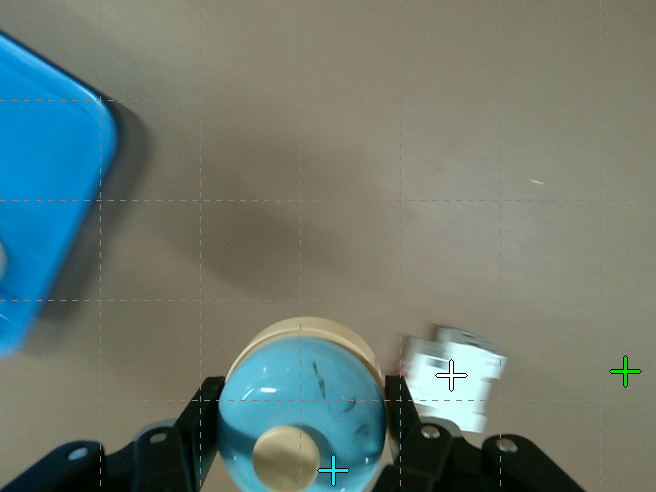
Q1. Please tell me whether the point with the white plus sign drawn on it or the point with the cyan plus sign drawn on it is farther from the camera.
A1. the point with the white plus sign drawn on it

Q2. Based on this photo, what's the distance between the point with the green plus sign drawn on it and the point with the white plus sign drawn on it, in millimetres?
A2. 166 millimetres

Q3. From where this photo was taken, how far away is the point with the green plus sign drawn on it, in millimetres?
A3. 352 millimetres

